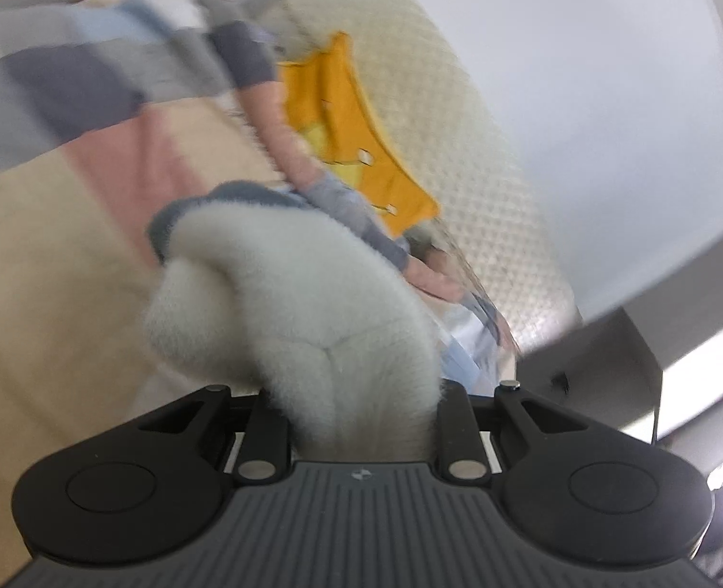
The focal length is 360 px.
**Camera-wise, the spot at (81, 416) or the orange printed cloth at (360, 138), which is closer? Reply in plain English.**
The closer one is the spot at (81, 416).

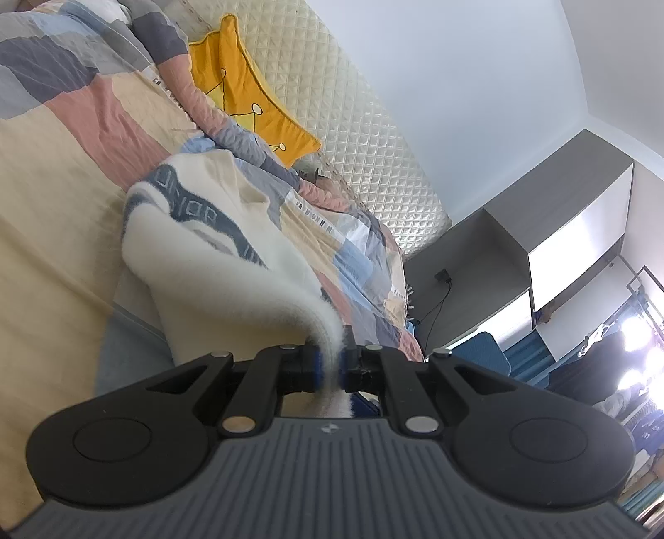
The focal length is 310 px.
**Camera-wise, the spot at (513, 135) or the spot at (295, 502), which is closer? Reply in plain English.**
The closer one is the spot at (295, 502).

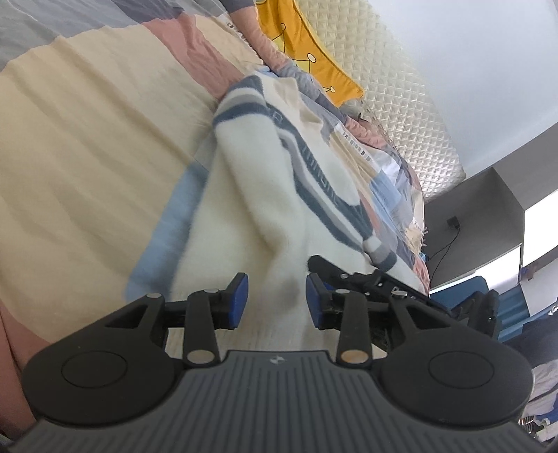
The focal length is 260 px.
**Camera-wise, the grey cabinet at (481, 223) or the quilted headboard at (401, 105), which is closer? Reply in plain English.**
The closer one is the quilted headboard.

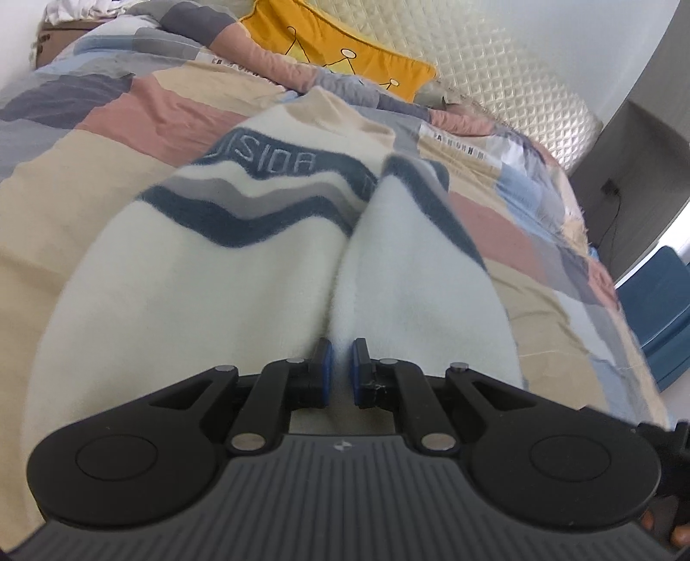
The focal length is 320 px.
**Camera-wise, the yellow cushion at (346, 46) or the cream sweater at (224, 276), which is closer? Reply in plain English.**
The closer one is the cream sweater.

